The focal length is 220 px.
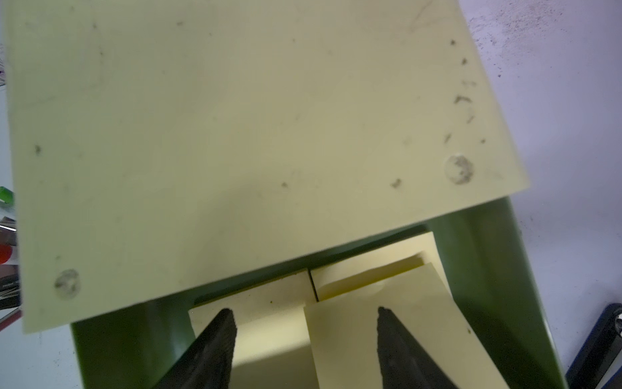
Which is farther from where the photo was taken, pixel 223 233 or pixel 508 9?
pixel 508 9

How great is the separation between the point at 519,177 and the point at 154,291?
0.125 m

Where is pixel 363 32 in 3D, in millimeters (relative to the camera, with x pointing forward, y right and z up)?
(84, 20, 57)

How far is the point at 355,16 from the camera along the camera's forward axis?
0.085m

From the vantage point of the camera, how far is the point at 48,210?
0.081 m

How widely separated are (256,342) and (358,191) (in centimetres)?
11.2

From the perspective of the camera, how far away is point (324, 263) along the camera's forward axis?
0.137m

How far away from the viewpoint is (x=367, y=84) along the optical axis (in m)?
0.081

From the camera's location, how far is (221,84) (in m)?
0.084

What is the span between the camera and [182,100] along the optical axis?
0.274ft

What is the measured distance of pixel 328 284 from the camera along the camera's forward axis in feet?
0.445

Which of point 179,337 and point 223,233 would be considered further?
point 179,337

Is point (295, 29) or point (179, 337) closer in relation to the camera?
point (295, 29)

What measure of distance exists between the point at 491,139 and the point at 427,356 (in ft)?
0.230

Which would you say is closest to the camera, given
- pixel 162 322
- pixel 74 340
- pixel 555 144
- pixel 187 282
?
pixel 187 282

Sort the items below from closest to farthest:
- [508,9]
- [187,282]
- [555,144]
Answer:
1. [187,282]
2. [555,144]
3. [508,9]

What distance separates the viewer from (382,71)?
82 millimetres

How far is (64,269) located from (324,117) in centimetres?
10.3

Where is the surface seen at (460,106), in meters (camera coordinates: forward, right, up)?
(0.078, 0.052, 0.029)

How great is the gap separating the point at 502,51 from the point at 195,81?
422 millimetres

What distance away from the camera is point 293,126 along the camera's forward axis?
80 mm

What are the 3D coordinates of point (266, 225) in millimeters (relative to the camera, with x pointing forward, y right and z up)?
(76, -15, -10)

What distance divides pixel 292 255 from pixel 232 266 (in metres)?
0.020
